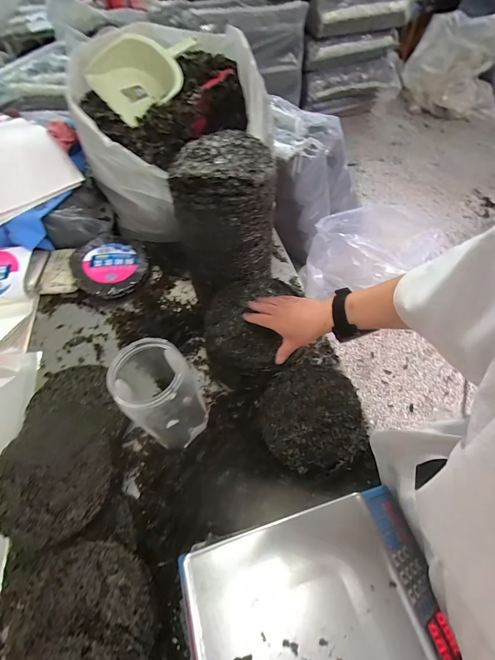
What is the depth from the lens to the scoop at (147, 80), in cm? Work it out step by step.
Edge pixels: (108, 107), (192, 38)
Actual size across the line of sight: about 32.9 cm
Apparent size = sqrt((192 - 108)^2 + (107 - 38)^2) = 109 px
Focal length: about 310 px
Distance from the camera = focal length * actual size / apparent size = 310 * 32.9 / 109 = 93.6 cm
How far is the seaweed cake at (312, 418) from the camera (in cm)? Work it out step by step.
Edge pixels: (308, 361), (308, 475)
Actual size across the line of sight: about 21.1 cm
Apparent size = 475 - 361 = 114 px
Distance from the camera = focal length * actual size / apparent size = 310 * 21.1 / 114 = 57.4 cm
